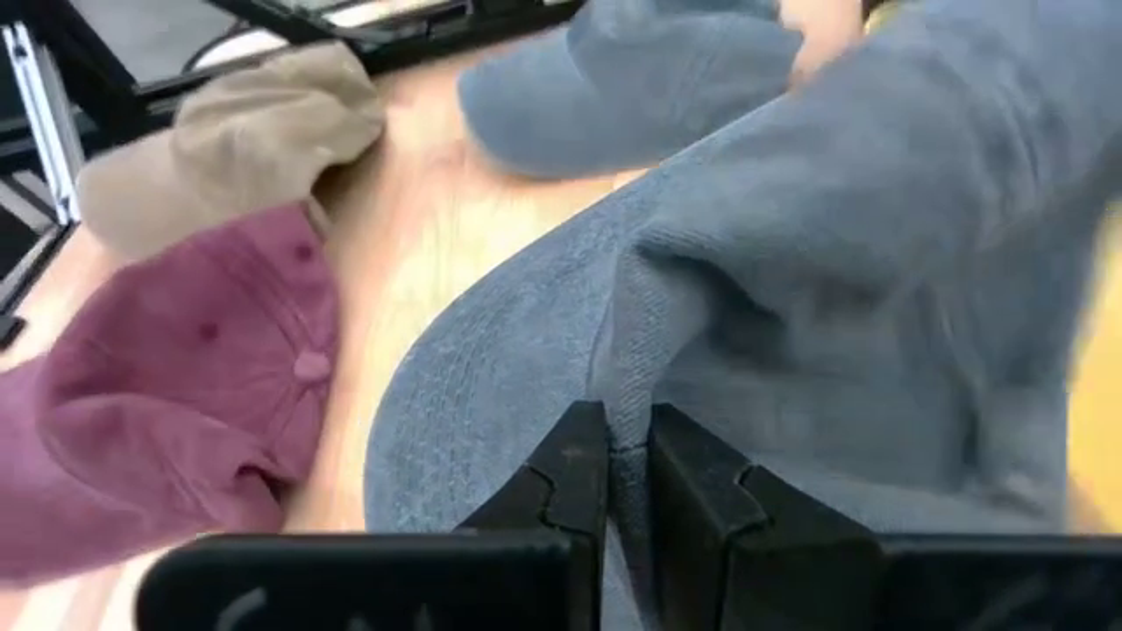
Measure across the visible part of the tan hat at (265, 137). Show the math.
Physical span ≈ 21.6 cm
Opposite edges: (80, 205), (378, 96)
Apparent span = √((378 − 80)² + (205 − 96)²) = 317 px
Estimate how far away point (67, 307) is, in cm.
38.1
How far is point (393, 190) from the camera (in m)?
0.374
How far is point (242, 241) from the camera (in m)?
0.299
